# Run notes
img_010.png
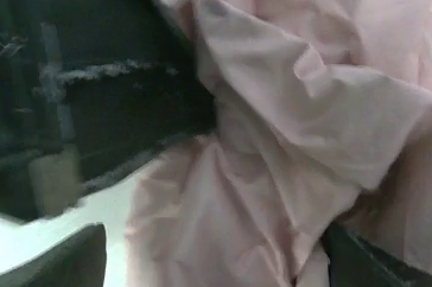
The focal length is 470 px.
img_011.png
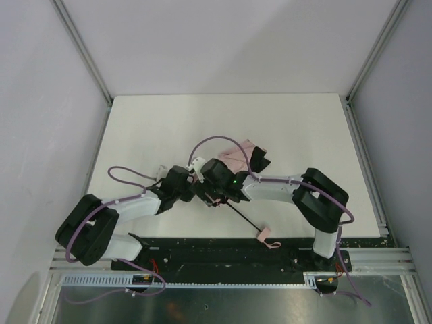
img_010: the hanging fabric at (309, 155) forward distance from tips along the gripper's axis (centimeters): 0.8
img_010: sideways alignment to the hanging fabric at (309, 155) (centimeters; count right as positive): 2.8
